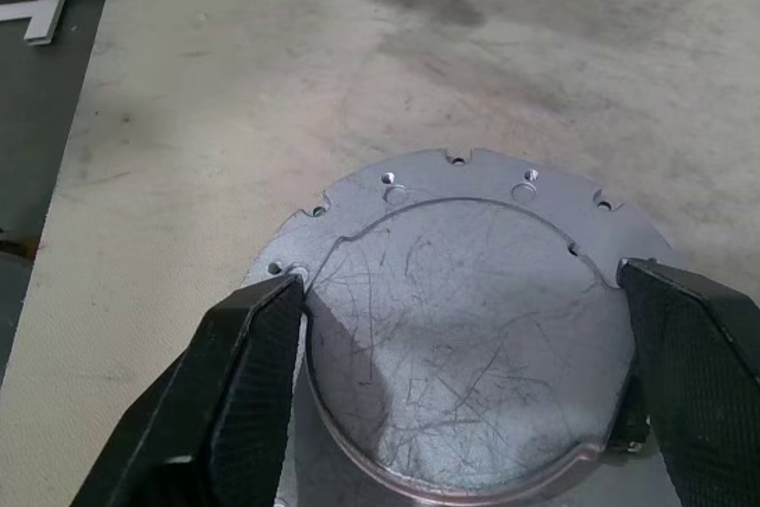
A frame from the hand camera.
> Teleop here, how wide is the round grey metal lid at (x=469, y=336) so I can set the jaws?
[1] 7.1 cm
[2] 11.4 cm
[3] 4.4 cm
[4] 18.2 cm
1
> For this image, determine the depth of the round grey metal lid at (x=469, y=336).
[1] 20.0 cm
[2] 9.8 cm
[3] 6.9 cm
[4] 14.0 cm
2
